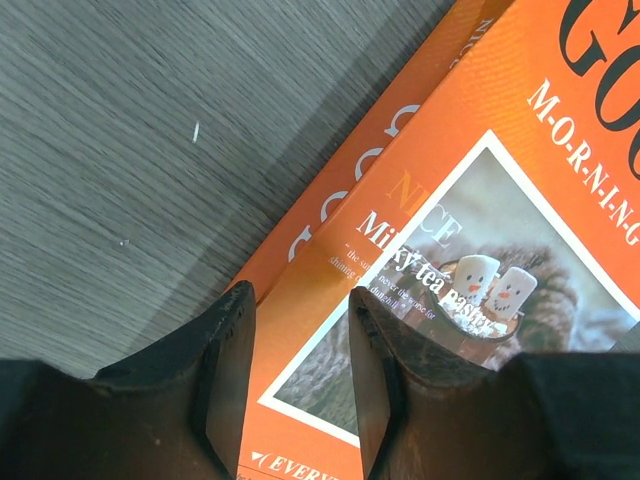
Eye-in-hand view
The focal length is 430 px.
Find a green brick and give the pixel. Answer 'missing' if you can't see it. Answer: missing
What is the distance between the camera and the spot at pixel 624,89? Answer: Around 170 millimetres.
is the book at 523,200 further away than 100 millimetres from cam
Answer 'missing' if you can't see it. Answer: Yes.
